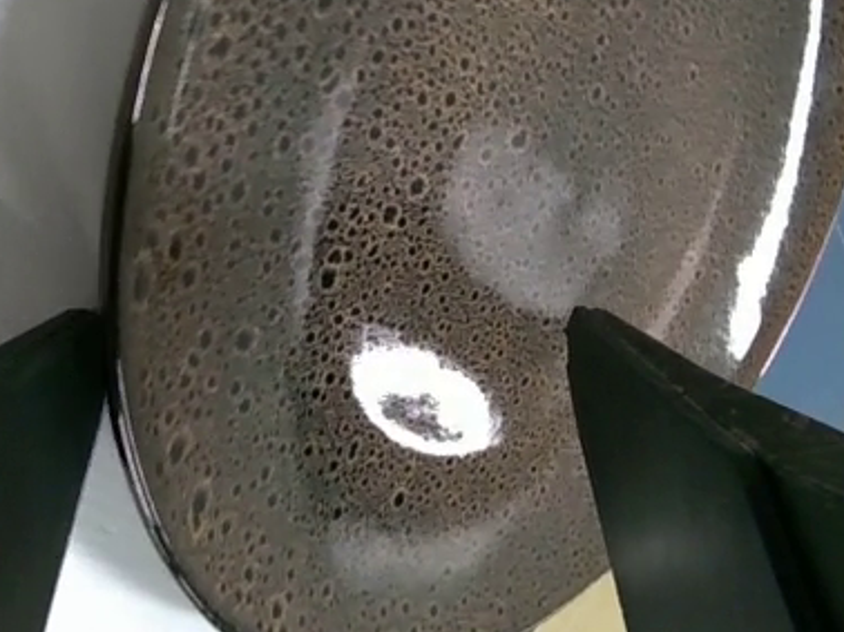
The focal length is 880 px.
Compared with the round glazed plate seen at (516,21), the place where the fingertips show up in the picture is lower.
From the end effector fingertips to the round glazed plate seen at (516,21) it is 7.5 centimetres.
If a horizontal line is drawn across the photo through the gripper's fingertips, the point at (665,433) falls below it.
